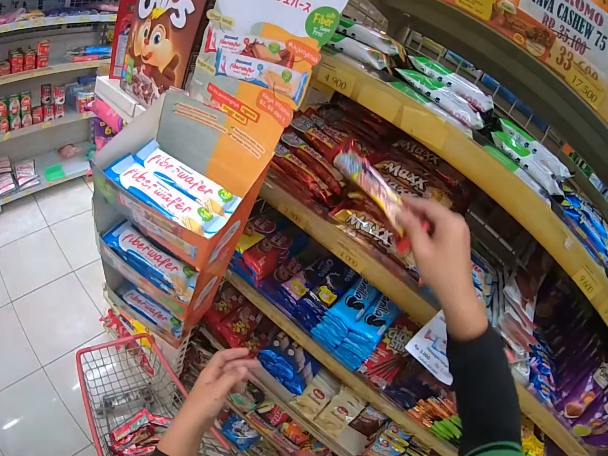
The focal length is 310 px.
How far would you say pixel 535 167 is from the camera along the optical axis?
0.276 meters

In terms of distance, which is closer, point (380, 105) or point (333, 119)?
point (380, 105)

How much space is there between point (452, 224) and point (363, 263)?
0.182m

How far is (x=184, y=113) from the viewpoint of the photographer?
0.306 m

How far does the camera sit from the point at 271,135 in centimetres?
29.0

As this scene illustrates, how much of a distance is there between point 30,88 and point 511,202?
71.04 inches

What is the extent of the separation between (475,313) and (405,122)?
21.6 centimetres

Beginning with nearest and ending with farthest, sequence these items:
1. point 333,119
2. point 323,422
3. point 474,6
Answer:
1. point 474,6
2. point 333,119
3. point 323,422

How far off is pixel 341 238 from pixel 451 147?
0.197 meters

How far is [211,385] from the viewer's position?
320mm

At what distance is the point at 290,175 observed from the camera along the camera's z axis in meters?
0.449

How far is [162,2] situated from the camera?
1.040 feet

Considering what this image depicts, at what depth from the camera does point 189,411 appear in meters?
0.289

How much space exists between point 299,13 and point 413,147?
12.48 inches

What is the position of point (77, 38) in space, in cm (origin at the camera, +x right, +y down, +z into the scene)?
(-120.9, -108.5, 113.7)

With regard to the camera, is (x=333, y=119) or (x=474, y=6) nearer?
(x=474, y=6)

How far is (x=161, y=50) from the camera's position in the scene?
0.349 metres

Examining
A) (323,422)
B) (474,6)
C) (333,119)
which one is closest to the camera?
(474,6)

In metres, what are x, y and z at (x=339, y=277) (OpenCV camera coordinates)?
(0.067, 0.091, 0.569)

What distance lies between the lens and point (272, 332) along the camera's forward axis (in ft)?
2.380

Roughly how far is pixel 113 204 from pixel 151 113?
11.1cm

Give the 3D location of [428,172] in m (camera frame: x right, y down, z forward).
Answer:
(0.201, -0.086, 0.462)
